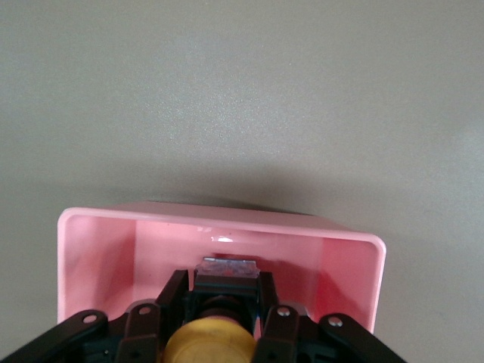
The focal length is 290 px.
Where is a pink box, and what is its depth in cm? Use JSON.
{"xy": [119, 252], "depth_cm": 17.8}
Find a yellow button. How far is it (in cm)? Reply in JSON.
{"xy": [209, 339], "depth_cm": 11.0}
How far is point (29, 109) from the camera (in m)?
0.194
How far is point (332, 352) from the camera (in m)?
0.100
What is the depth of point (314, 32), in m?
0.187
